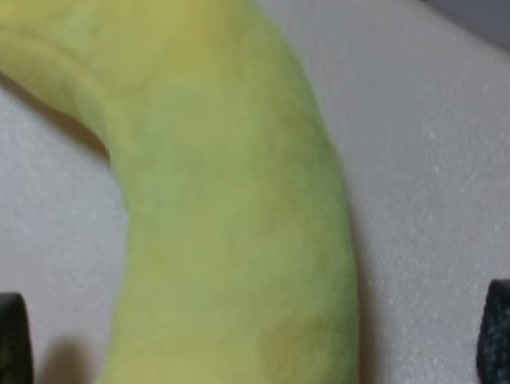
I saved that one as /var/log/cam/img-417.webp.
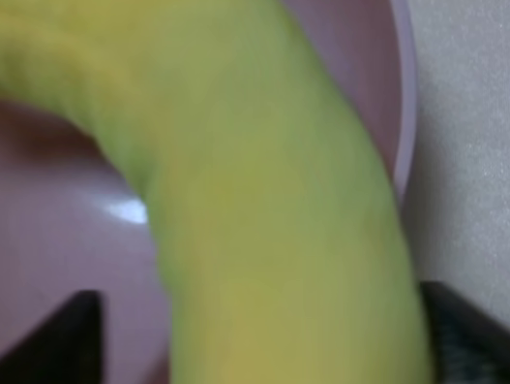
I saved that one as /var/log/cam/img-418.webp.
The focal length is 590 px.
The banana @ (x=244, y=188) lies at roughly 10.0 centimeters from the camera.
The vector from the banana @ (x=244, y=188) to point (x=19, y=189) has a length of 11.4 centimeters.
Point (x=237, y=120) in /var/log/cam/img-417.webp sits 10.5 centimeters from the camera.
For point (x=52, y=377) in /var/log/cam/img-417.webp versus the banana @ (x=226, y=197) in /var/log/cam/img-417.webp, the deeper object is point (x=52, y=377) in /var/log/cam/img-417.webp.
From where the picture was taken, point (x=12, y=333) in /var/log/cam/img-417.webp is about 10.4 centimeters away.
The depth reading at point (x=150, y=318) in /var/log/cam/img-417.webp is 9.7 centimeters.
